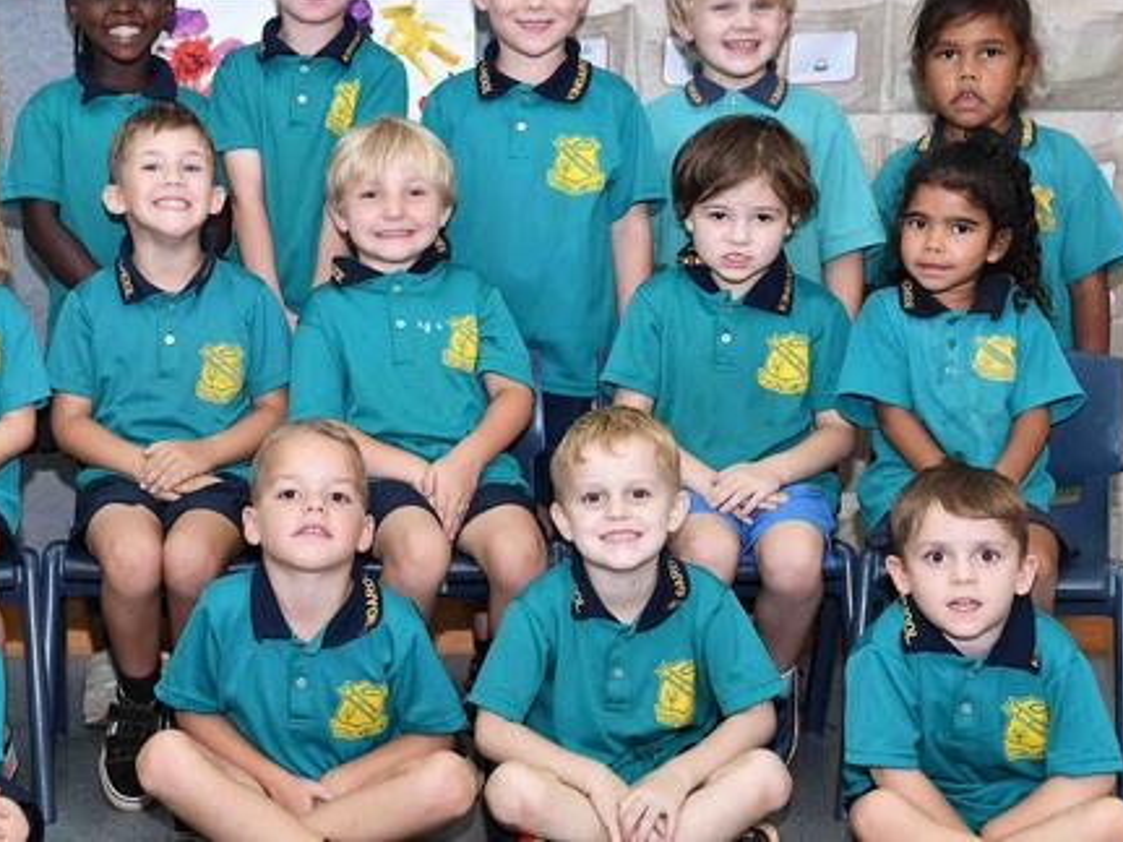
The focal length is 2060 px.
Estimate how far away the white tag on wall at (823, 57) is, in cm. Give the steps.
Edges: (787, 56), (858, 56)
Physical size ≈ 13.2 cm
Size in the image = 858 − 787 = 71 px
Distance from the camera = focal length × physical size / size in the image = 2060 × 13.2 / 71 = 383.0 cm
